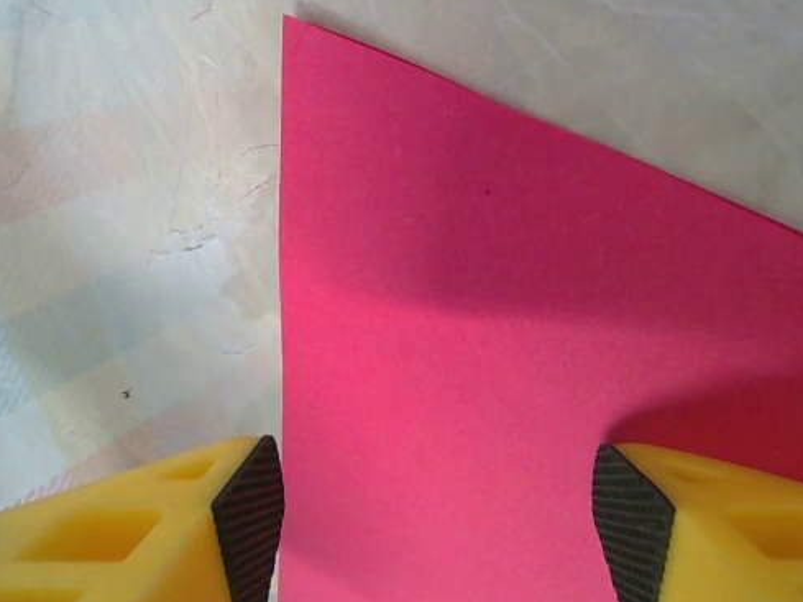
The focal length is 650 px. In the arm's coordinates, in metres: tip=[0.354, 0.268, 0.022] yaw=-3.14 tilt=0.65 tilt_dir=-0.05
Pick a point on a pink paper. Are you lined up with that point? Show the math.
Pink paper: pixel (509, 296)
Spot straight below the gripper: (495, 416)
Error right in the image ≈ 0.002 m
Error up in the image ≈ 0.023 m
Image right, in the arm's axes = (cos(yaw), sin(yaw)) = (cos(-3.14), sin(-3.14)) = (-1.000, -0.002)
Image up, in the arm's axes = (-sin(yaw), cos(yaw)) = (0.002, -1.000)
Move = error right * image right + error up * image up = 0.002 * (-1.000, -0.002) + 0.023 * (0.002, -1.000) = (-0.002, -0.023) m
New position = tip + move = (0.354, 0.268) + (-0.002, -0.023) = (0.352, 0.245) m
Length of the move = sqrt((-0.002)^2 + (-0.023)^2) = 0.023 m
Lined up (within 0.02 m)? 0.023 >= 0.02, so no
